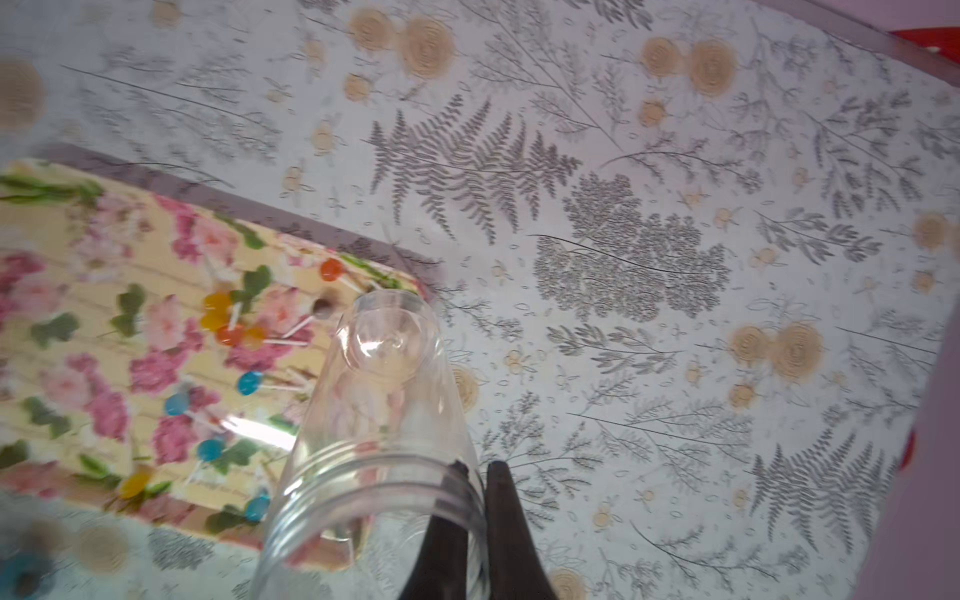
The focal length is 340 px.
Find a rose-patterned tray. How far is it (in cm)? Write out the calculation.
Position in the image: (128, 271)
Edges: (123, 513), (215, 214)
Size in pixels = √((215 − 123)² + (513 − 214)²) = 313 px
Real size ≈ 21.5 cm
Distance = focal length × real size / size in pixels = 340 × 21.5 / 313 = 23.4 cm
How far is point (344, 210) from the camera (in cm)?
25.1
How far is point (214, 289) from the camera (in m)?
0.246
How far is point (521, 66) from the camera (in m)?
0.252
